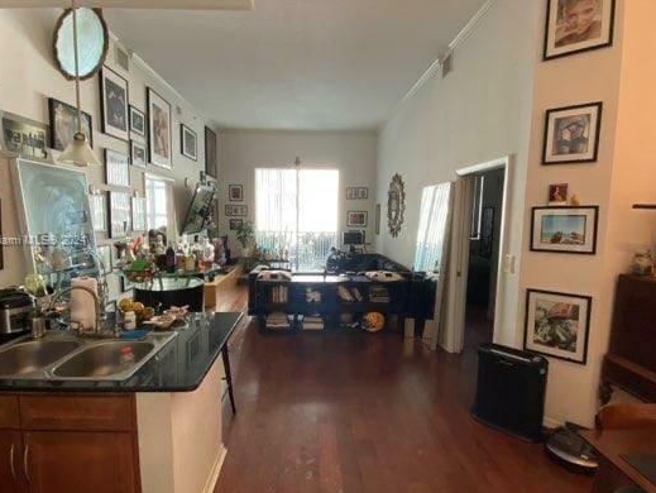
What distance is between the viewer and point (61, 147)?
2.60 m

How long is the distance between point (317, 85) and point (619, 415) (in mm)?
4659

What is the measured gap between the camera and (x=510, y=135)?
2.73 m

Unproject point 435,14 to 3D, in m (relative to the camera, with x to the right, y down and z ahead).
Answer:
(0.95, -2.06, 3.08)

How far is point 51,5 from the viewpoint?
1.96 m

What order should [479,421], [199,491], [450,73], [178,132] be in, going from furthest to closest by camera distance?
[178,132]
[450,73]
[479,421]
[199,491]

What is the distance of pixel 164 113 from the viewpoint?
15.3 ft

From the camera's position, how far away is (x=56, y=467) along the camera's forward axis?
4.53 ft

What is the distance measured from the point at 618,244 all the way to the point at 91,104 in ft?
14.0

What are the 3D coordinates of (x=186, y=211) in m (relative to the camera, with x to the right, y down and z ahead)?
(-2.30, -0.57, 5.53)

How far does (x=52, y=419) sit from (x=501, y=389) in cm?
267

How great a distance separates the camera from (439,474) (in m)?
2.14

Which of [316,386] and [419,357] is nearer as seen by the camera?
[316,386]

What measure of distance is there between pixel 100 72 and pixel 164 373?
122 inches

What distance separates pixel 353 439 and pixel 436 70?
13.4ft

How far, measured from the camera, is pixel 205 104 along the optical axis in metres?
5.73

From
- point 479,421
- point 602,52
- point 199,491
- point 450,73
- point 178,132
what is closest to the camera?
point 199,491

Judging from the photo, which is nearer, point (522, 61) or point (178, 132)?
point (522, 61)

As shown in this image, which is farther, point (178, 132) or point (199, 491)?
point (178, 132)

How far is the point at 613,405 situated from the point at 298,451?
1733 mm

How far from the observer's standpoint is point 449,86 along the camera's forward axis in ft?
12.7

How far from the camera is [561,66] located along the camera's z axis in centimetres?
234

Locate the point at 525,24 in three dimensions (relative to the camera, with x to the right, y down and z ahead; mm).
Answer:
(1410, -1594, 2513)
